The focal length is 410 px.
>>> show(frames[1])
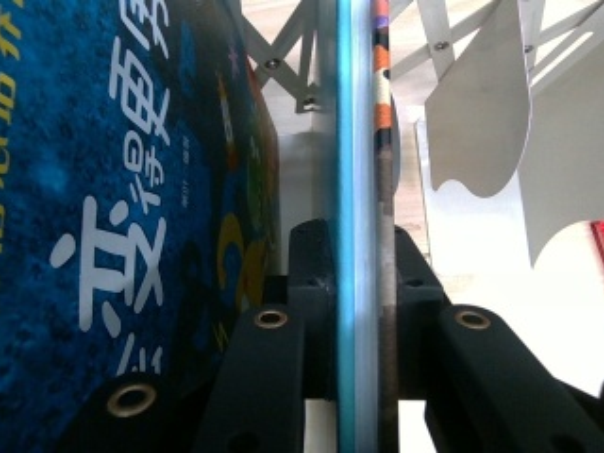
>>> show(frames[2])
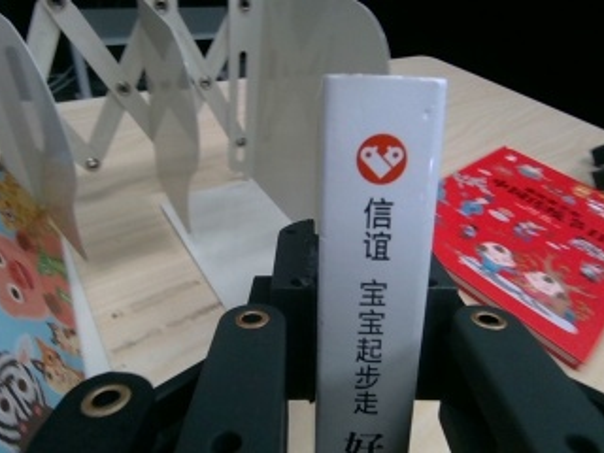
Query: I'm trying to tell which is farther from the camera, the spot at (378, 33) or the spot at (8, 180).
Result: The spot at (8, 180).
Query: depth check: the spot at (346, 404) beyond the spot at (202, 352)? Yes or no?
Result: No.
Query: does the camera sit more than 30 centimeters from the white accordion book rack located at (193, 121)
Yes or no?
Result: No.
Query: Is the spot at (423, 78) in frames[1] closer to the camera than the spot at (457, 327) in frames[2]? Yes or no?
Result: No.
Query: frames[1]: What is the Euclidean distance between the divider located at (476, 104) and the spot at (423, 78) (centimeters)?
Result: 11.7 centimeters.
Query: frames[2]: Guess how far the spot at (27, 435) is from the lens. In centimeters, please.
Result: 14.6 centimeters.
